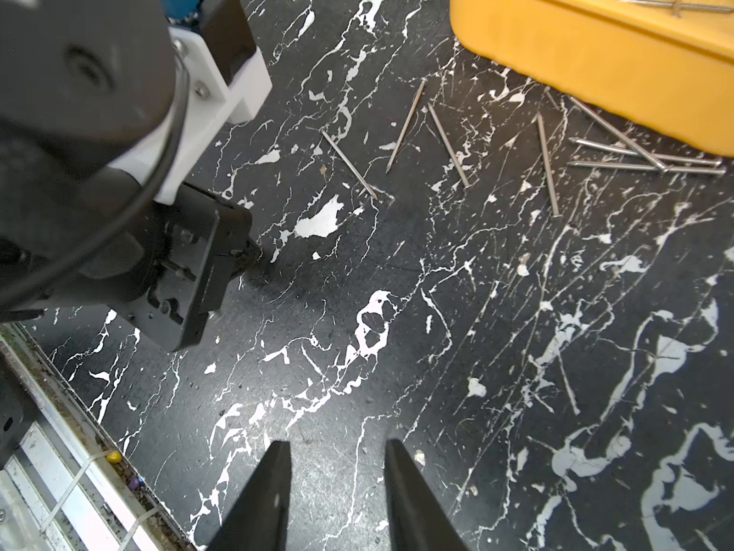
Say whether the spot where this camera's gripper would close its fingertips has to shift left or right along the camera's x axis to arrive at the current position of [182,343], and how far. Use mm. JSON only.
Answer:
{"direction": "left", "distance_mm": 76}

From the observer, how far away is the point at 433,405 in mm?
190

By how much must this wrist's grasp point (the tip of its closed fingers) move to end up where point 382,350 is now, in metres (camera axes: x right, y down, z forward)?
(0.018, -0.006, 0.108)

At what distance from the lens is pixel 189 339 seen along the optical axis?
0.456 ft

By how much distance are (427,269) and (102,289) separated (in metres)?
0.176

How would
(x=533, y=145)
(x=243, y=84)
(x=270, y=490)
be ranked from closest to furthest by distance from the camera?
(x=270, y=490)
(x=243, y=84)
(x=533, y=145)

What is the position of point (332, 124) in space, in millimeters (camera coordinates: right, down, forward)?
(-30, -116, 252)

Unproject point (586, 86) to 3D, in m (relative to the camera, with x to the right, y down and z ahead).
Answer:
(0.134, -0.108, 0.205)

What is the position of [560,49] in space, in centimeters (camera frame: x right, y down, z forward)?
(11.3, -12.5, 19.6)

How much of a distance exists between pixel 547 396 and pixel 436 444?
0.067 metres

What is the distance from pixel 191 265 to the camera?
0.441 ft

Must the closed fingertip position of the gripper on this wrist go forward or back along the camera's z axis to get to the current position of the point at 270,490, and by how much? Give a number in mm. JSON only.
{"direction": "back", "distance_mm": 24}

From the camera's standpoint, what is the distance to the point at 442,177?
22.7 centimetres

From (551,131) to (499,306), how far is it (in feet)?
0.389

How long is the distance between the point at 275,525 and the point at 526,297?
0.583 feet

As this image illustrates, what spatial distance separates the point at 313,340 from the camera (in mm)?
211

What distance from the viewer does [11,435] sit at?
0.713 ft

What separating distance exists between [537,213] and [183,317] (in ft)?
0.705

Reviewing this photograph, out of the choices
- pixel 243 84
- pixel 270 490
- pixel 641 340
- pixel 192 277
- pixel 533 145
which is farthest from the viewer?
pixel 533 145

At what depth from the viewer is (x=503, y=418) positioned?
18.4 centimetres

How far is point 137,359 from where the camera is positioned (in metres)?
0.227

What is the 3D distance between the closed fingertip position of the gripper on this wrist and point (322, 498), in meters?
0.120

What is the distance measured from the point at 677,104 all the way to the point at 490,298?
0.133m

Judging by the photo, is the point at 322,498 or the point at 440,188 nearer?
the point at 322,498

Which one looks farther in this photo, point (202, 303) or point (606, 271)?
point (606, 271)

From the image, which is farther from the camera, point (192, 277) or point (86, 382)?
point (86, 382)

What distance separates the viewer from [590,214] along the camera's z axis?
20.6 cm
